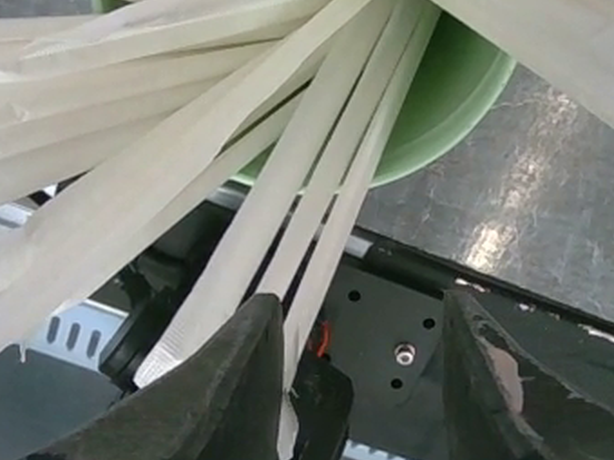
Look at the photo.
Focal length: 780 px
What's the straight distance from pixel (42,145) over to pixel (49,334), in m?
0.285 metres
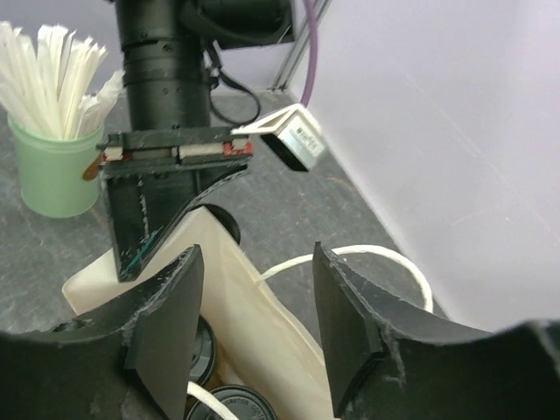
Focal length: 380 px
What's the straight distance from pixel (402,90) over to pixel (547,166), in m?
0.293 metres
